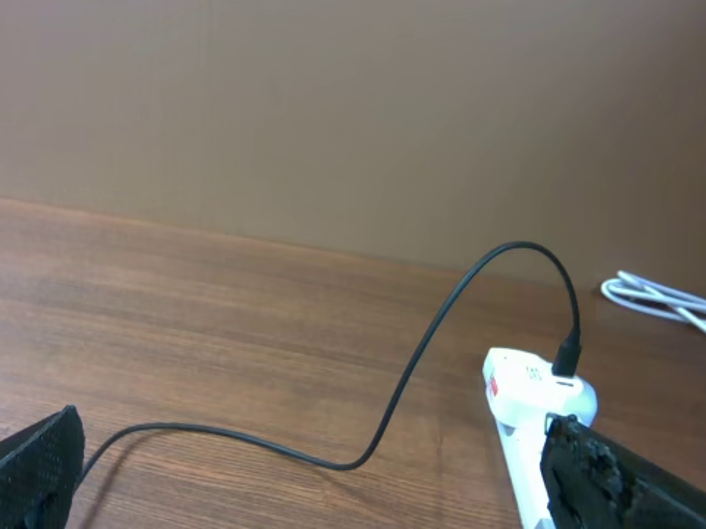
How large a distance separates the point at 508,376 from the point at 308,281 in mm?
261

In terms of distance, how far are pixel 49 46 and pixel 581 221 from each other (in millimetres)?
674

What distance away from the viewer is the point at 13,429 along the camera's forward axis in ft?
0.96

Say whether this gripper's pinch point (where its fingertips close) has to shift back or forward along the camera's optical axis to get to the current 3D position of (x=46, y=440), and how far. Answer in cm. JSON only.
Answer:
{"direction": "back", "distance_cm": 1.7}

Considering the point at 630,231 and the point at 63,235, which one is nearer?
the point at 63,235

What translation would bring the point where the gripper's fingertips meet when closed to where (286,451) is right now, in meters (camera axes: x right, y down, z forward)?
(-0.037, 0.091, 0.222)

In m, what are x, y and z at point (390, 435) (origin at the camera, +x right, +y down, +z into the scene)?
(0.026, 0.124, 0.349)

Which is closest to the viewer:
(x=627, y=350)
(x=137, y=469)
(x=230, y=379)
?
(x=137, y=469)

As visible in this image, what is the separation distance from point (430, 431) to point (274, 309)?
0.20 metres

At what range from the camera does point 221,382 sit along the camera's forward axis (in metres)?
0.37

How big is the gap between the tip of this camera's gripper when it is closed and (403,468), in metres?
0.26

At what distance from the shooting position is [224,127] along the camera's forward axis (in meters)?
0.57

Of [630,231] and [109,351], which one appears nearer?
[109,351]

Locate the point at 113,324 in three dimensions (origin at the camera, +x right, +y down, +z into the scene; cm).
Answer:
(-21.4, 5.3, 41.0)

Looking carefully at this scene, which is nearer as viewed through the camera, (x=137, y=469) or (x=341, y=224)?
(x=137, y=469)

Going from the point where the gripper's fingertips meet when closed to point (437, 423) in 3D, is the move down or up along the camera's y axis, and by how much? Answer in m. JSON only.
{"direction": "down", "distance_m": 0.087}

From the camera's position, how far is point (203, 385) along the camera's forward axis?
0.36 meters

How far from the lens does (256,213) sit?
0.61 metres

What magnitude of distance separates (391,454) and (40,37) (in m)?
0.60

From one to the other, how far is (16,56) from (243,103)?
28.4 centimetres

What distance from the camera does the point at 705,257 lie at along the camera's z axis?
615 mm

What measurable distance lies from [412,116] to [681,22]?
0.909 feet

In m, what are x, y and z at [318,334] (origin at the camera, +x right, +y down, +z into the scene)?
(-0.034, 0.066, 0.451)

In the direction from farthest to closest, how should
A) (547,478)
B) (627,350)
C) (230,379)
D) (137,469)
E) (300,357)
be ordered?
(627,350) > (300,357) > (230,379) > (137,469) > (547,478)

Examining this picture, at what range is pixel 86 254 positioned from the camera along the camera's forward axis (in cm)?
51.3

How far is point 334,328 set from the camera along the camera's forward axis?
46.4cm

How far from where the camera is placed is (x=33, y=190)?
24.17 inches
